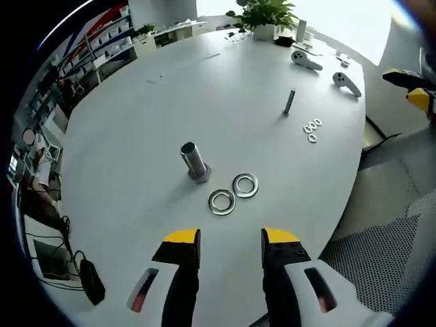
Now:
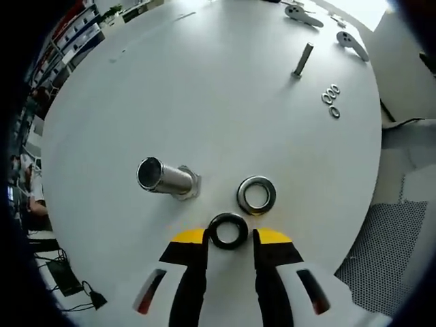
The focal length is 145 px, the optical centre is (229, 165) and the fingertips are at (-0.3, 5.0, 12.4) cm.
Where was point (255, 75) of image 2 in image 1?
[256, 112]
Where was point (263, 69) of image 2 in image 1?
[262, 107]
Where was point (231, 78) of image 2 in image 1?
[239, 111]
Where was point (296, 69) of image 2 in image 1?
[285, 109]
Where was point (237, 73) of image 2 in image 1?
[243, 108]
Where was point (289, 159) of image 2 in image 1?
[271, 167]
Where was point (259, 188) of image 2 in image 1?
[248, 181]
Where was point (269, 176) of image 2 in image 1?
[255, 176]
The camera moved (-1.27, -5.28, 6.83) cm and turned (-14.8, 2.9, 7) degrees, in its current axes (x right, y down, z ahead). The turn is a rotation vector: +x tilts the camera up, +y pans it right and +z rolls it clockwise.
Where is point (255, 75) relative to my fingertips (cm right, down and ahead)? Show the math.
Same point in image 1: (256, 112)
Lens distortion: too large to triangulate
Estimated depth ≈ 16.1 cm
Right of the camera ≈ 3.4 cm
Down from the camera ≈ -11.8 cm
Offset = (right, down, depth) - fingertips = (3.4, -11.8, 16.1) - (-0.3, 5.0, 12.4) = (3.7, -16.8, 3.7) cm
Between the fingers? no
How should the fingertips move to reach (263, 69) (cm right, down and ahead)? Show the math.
Same point in image 1: (262, 107)
Lens distortion: too large to triangulate
Estimated depth ≈ 16.5 cm
Right of the camera ≈ 4.7 cm
Down from the camera ≈ -13.5 cm
Offset = (right, down, depth) - fingertips = (4.7, -13.5, 16.5) - (-0.3, 5.0, 12.4) = (5.0, -18.5, 4.1) cm
Between the fingers? no
